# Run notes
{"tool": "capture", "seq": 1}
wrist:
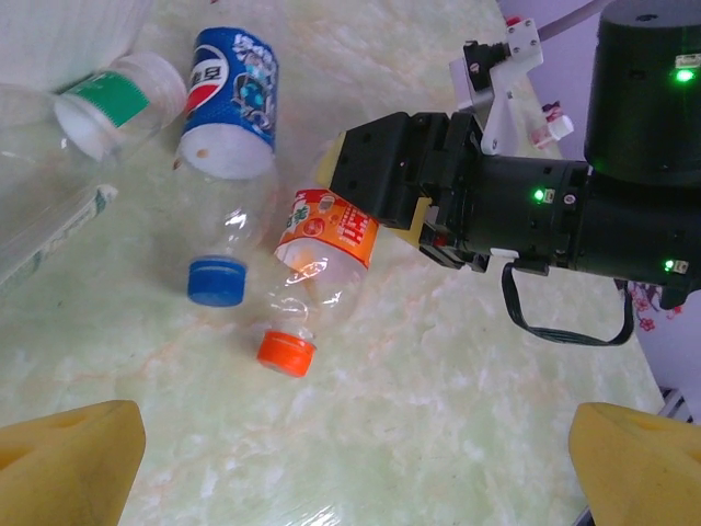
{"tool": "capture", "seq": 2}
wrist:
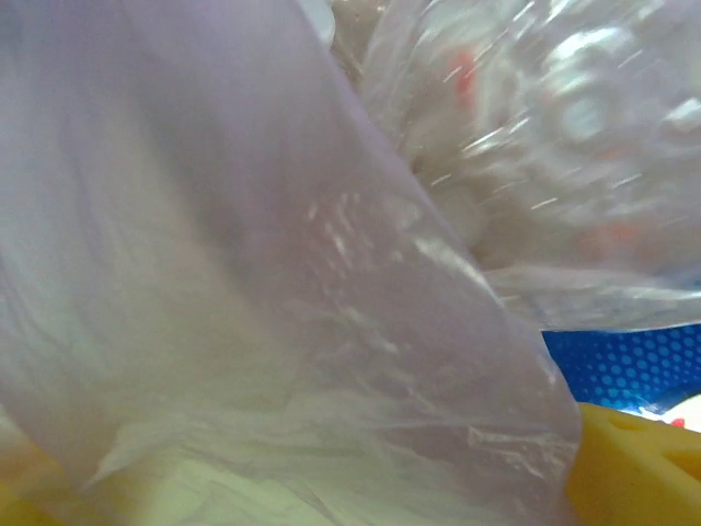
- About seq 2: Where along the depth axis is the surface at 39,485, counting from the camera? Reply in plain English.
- The surface at 39,485 lies at roughly 0.060 metres from the camera.
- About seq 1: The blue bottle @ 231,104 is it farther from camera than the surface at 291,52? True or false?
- false
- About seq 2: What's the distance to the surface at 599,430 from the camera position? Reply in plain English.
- The surface at 599,430 is at a depth of 0.078 metres.
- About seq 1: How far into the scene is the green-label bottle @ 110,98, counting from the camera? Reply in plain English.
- The camera sees the green-label bottle @ 110,98 at a depth of 0.215 metres.
